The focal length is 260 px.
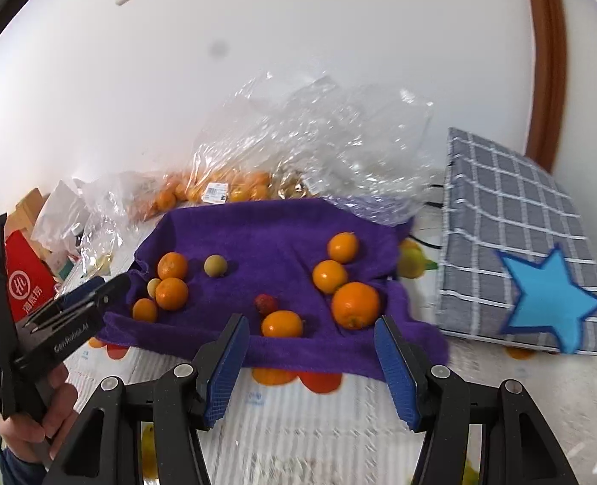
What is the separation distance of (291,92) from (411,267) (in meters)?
0.351

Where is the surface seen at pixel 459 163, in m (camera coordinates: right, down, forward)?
(0.217, -0.110, 0.298)

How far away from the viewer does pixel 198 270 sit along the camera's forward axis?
0.323 m

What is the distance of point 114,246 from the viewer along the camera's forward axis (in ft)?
1.278

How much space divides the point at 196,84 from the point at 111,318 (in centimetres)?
43.2

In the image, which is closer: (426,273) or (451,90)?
(426,273)

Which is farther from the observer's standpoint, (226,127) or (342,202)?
(226,127)

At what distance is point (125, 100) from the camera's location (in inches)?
17.15

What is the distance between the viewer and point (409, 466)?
0.424 feet

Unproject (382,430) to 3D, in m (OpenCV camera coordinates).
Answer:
(0.063, 0.146, 0.159)

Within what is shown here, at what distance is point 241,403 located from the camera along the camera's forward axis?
7.70 inches

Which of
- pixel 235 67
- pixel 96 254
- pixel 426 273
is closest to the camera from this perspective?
pixel 426 273

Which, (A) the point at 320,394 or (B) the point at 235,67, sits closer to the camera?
(A) the point at 320,394

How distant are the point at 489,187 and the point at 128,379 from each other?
1.649 feet

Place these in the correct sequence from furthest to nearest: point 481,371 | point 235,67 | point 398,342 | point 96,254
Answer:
point 235,67 > point 96,254 > point 481,371 > point 398,342

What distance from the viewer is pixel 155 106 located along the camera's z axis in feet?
1.473

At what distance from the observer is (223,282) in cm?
30.1

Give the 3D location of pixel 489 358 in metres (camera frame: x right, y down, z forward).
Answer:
(0.174, 0.105, 0.177)

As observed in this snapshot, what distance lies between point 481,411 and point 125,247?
1.683 feet

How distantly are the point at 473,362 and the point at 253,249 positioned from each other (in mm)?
284

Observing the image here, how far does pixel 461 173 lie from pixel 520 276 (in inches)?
6.05

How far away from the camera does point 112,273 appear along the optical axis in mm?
357

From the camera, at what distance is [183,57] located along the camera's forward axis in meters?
0.381
